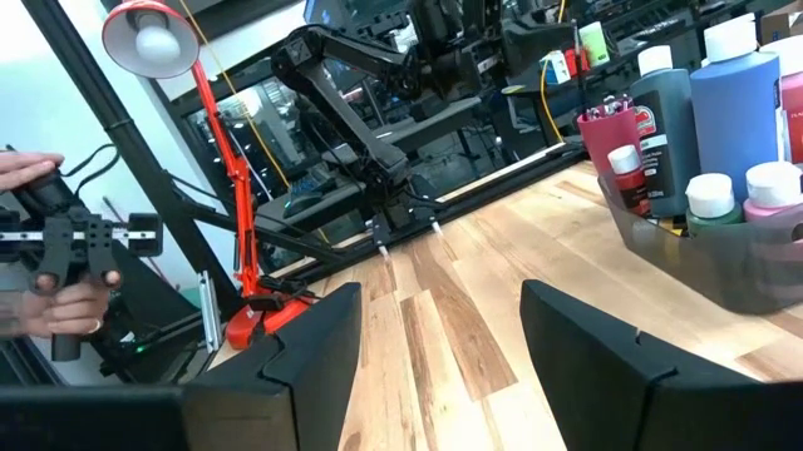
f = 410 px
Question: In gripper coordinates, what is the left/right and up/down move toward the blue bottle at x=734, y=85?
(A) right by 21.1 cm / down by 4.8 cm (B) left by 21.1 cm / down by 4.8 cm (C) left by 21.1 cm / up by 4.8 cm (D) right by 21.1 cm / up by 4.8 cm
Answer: (D)

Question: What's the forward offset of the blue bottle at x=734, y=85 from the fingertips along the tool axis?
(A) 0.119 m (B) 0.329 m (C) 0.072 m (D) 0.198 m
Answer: (D)

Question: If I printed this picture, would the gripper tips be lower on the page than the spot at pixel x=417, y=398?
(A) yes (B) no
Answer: (B)

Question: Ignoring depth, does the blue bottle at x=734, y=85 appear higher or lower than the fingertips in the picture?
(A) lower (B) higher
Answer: (B)

